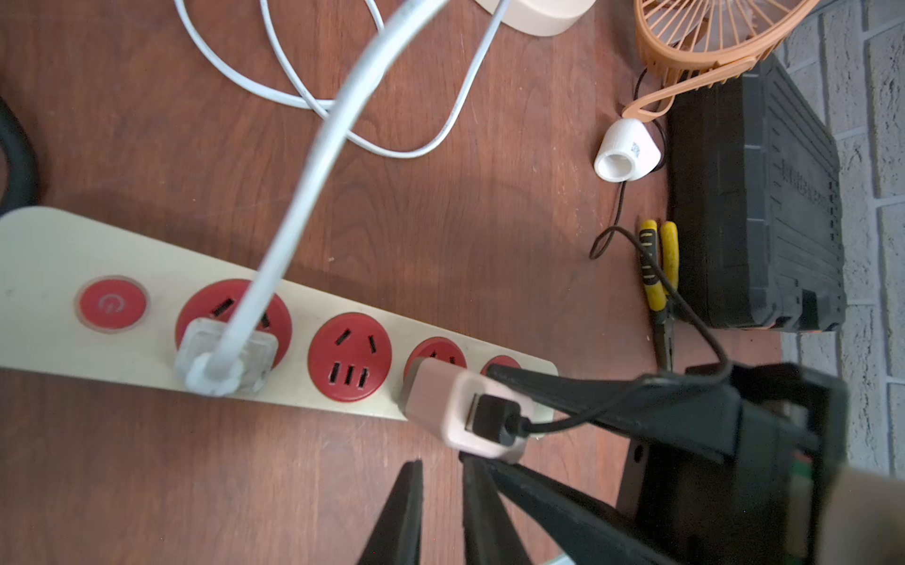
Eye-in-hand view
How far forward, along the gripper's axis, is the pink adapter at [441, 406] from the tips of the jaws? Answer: approximately 0.9 inches
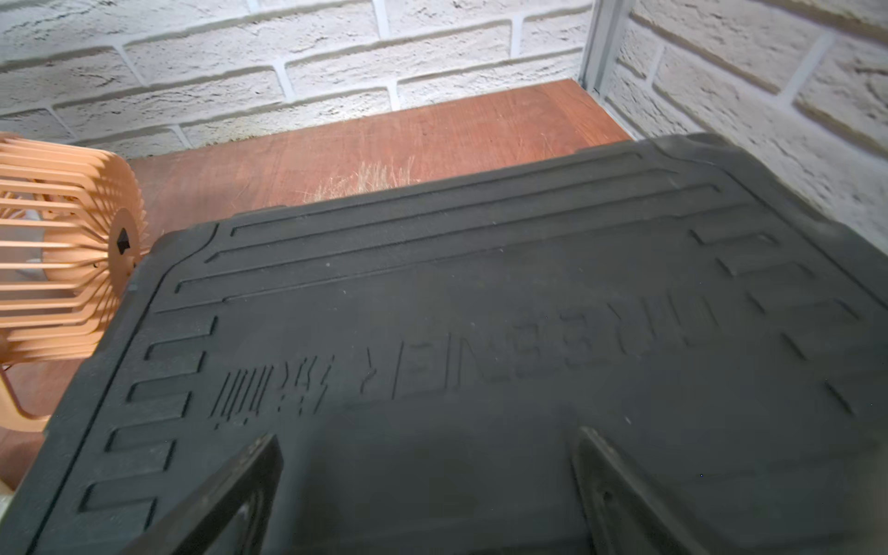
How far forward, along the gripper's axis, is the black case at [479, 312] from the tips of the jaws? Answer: approximately 2.0 inches
